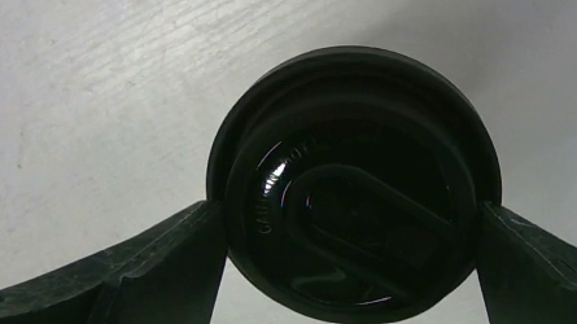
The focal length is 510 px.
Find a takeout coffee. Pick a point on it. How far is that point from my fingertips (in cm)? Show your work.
Where the fingertips would meet: pixel (339, 188), depth ≈ 14.9 cm
Takeout coffee: pixel (350, 154), depth ≈ 13.8 cm
Ahead = object depth - fingertip depth = 13.8 - 14.9 = -1.1 cm
Right of the fingertips ≈ 0.3 cm
Down from the fingertips ≈ -1.0 cm
Straight-line distance = √(ahead² + right² + down²) = √((-1.1)² + 0.3² + (-1.0)²) = 1.5 cm
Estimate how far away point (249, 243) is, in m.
0.15
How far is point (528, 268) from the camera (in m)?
0.10
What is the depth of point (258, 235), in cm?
14.6
